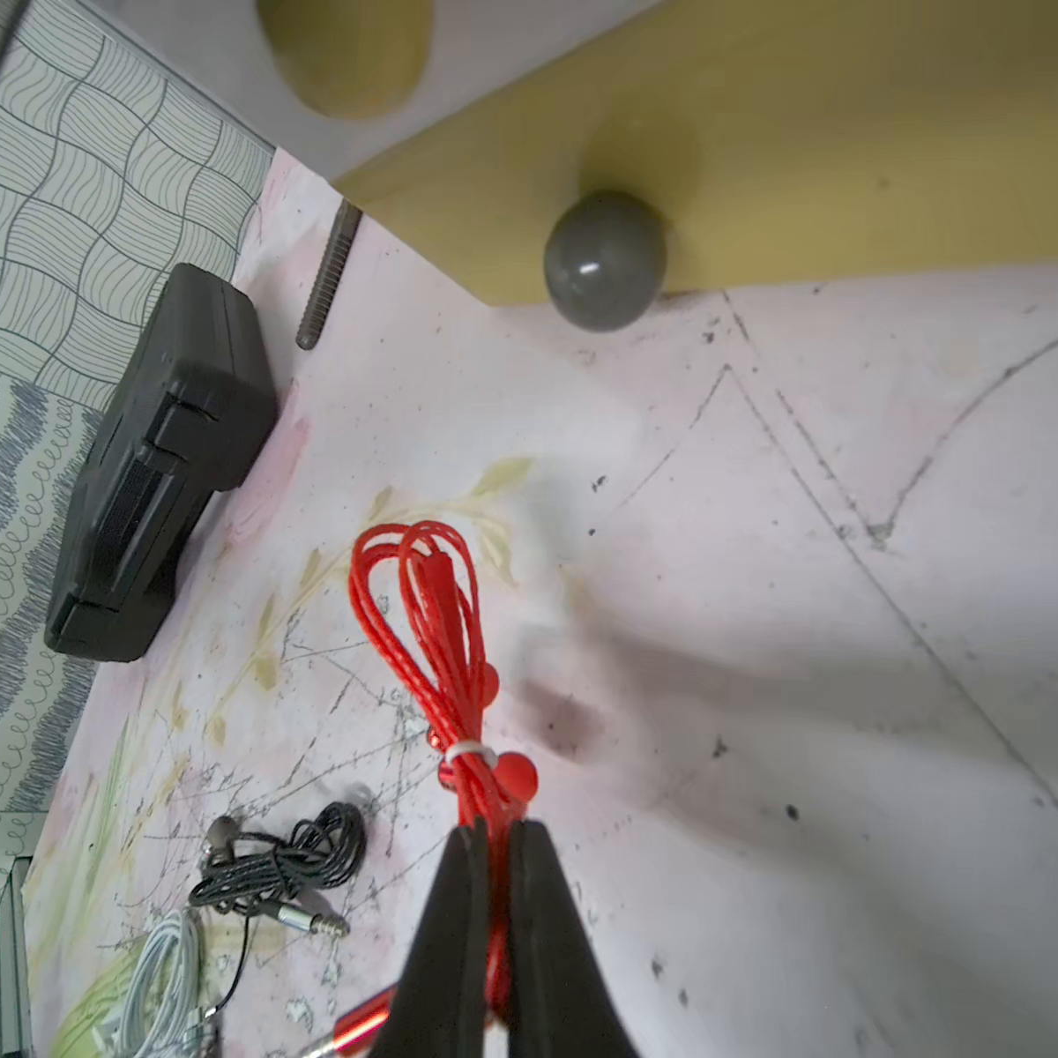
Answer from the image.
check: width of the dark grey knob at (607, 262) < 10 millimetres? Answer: No
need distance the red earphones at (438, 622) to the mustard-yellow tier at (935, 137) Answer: About 115 millimetres
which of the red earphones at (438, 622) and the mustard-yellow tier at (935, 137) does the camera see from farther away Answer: The red earphones
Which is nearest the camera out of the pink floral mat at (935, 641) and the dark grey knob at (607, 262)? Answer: The pink floral mat
